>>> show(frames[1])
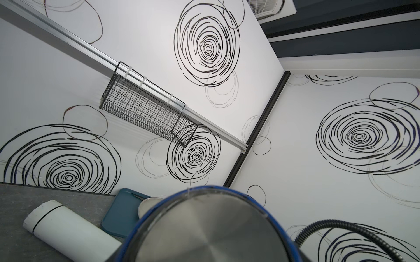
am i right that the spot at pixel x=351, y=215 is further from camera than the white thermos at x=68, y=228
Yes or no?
Yes
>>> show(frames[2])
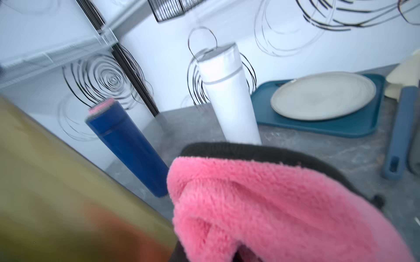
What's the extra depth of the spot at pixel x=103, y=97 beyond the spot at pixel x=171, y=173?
~0.596 metres
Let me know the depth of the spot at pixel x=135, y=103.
~0.790 metres
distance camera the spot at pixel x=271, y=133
~0.365 metres
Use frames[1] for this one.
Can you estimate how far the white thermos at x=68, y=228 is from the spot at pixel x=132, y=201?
~0.265 metres
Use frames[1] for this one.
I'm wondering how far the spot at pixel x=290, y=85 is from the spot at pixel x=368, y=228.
~0.715 metres
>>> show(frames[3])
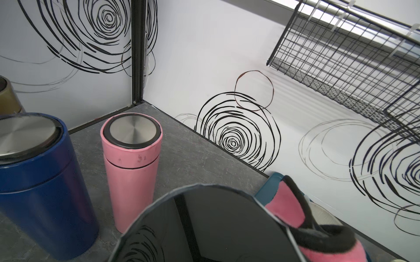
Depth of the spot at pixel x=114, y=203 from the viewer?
~0.223 metres
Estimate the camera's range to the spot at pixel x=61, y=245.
~0.198 metres
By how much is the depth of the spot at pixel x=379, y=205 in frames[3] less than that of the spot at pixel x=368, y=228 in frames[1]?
0.079 metres
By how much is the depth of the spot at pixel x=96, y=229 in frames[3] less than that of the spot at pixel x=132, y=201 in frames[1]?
0.343 metres
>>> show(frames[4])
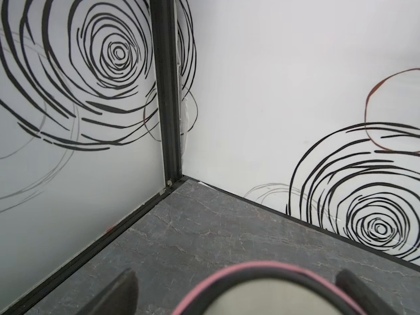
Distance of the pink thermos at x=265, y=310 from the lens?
~0.068 metres
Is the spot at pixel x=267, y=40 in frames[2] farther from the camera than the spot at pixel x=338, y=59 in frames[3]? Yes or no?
Yes
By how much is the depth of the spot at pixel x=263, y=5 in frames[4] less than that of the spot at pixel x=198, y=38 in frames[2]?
0.226 metres
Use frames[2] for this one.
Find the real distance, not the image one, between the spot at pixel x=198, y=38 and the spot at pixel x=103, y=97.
~0.485 metres
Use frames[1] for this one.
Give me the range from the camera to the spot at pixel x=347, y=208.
~0.562 metres
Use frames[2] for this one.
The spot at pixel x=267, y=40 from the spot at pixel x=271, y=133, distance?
~0.310 metres
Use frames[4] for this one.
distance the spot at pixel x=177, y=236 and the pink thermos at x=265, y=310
~0.322 metres
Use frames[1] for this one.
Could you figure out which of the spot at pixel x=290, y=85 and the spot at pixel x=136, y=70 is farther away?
The spot at pixel x=290, y=85
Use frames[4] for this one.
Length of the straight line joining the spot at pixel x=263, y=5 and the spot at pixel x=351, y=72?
~0.169 metres
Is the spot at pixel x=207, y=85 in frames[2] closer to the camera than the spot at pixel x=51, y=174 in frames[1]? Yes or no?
Yes
